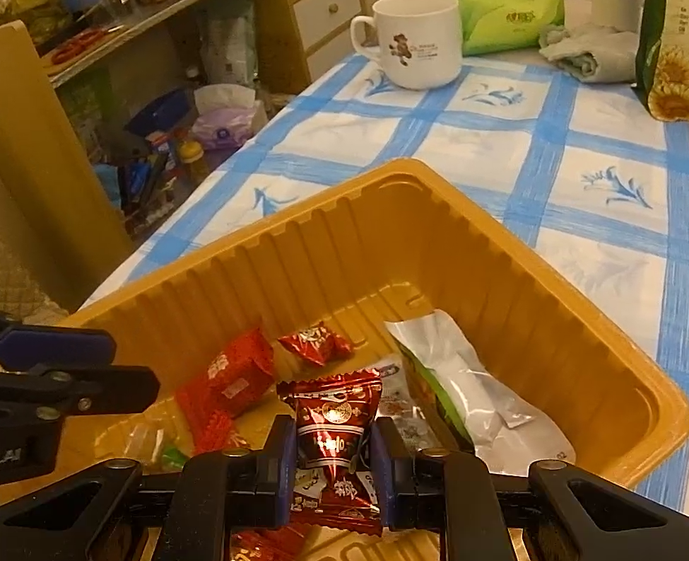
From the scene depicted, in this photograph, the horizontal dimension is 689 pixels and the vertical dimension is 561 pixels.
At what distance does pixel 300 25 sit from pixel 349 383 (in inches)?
43.58

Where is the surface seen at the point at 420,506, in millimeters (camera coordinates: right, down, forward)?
(14, 41, 91)

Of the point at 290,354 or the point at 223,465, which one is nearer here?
the point at 223,465

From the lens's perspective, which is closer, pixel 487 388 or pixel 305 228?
pixel 487 388

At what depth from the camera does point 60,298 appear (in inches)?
43.87

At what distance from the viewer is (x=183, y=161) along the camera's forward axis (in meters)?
0.944

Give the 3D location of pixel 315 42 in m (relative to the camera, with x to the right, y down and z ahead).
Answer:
(-0.065, -0.551, 1.139)

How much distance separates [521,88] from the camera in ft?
1.546

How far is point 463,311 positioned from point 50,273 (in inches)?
43.39

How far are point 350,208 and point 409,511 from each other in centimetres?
21.4

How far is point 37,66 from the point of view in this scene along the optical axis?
598 mm

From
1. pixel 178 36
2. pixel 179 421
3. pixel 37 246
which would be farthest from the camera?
pixel 178 36

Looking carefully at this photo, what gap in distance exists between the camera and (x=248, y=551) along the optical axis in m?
0.198

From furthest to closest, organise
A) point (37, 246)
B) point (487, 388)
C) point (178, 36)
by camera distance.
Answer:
point (178, 36)
point (37, 246)
point (487, 388)

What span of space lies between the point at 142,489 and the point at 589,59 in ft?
1.700

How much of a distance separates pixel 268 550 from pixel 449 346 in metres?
0.127

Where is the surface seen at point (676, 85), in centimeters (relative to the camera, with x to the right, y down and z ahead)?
(29.7, -17.7, 38.2)

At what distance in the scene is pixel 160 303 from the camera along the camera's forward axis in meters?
0.265

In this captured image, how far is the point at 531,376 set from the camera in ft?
0.783

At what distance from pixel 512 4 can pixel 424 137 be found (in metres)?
0.222

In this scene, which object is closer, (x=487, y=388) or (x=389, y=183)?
(x=487, y=388)

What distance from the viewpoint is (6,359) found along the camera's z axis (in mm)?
176

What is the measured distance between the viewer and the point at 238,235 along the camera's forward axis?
0.276m
